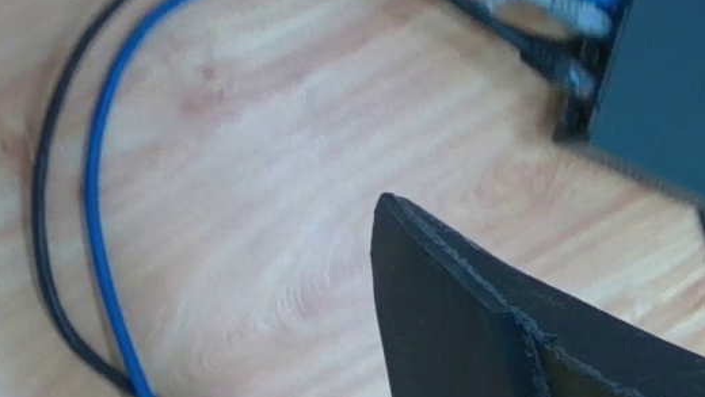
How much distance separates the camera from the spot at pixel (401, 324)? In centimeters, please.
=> 13.4 cm
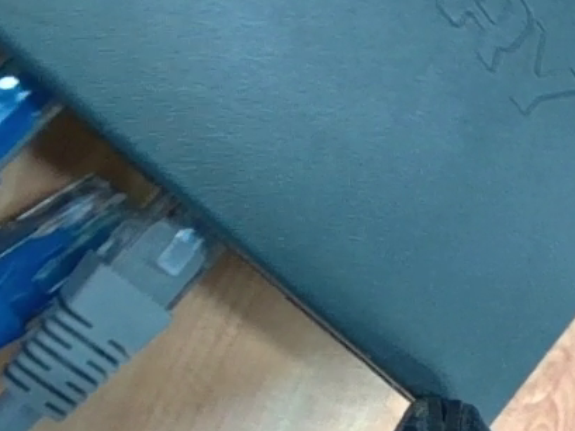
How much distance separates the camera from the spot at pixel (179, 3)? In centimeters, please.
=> 11.9 cm
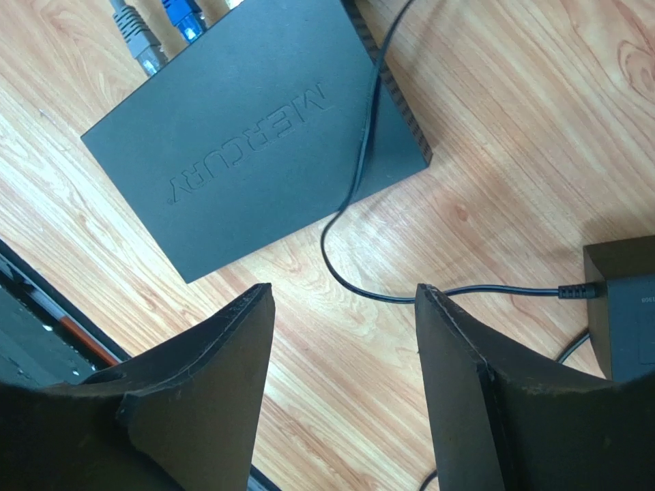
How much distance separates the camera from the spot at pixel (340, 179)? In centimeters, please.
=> 20.6 cm
